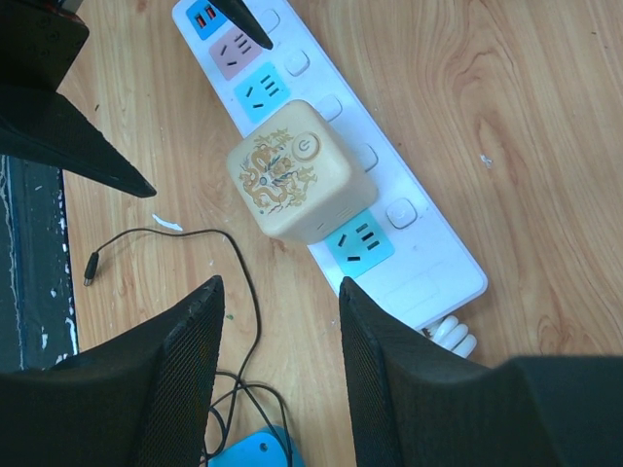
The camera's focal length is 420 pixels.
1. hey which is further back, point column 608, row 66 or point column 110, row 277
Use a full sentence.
Between point column 608, row 66 and point column 110, row 277, the more distant from the lens is point column 110, row 277.
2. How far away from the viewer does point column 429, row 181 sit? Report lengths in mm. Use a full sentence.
The distance between the lens and point column 429, row 181 is 274 mm.
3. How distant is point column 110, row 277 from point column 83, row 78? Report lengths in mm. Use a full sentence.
Point column 83, row 78 and point column 110, row 277 are 196 mm apart.
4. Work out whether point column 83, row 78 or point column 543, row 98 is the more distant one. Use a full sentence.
Looking at point column 83, row 78 and point column 543, row 98, the one further back is point column 83, row 78.
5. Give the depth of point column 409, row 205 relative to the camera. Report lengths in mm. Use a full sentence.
Point column 409, row 205 is at a depth of 245 mm.
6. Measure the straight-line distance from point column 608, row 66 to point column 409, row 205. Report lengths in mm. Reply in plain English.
Straight-line distance, point column 608, row 66 to point column 409, row 205: 142 mm.
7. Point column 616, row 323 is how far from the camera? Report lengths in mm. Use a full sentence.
Measured from the camera, point column 616, row 323 is 233 mm away.
